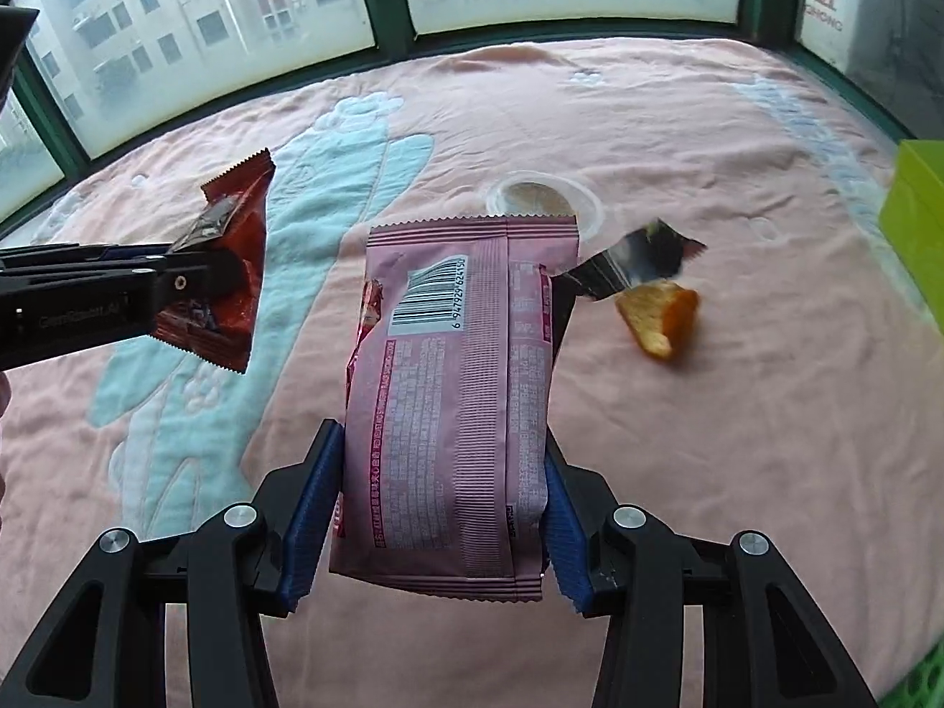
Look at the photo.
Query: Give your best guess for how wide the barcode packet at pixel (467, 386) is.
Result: 55 millimetres
